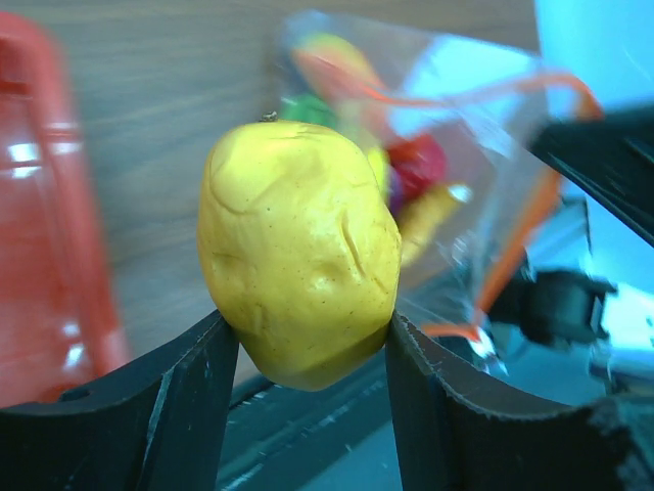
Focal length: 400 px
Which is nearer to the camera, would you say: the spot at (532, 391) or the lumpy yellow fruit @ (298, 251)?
Closer: the lumpy yellow fruit @ (298, 251)
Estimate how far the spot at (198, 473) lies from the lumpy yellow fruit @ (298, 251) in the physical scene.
Roughly 0.060 m.
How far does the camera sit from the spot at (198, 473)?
Its depth is about 0.097 m.
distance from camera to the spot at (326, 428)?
It's 0.403 m away.
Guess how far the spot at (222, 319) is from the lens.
Roughly 0.122 m from the viewpoint.
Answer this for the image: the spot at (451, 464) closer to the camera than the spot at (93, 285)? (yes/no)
Yes.
